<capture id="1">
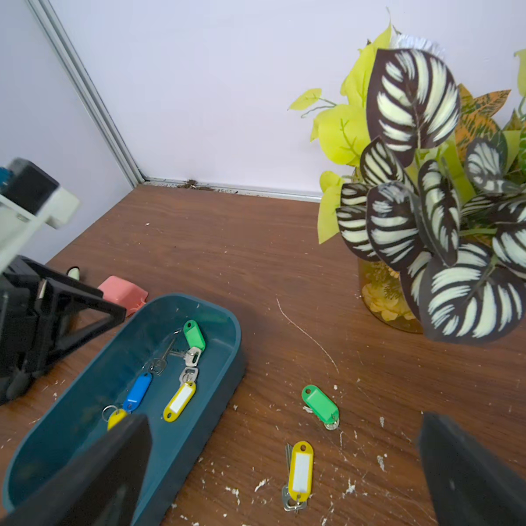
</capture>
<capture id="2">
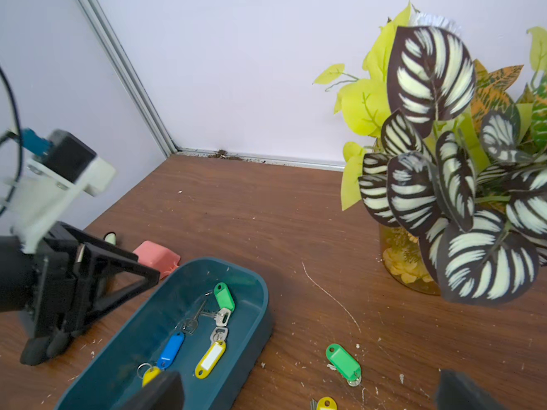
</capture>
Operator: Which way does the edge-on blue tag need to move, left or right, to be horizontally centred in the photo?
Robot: right
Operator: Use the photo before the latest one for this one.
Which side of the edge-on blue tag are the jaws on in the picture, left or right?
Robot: right
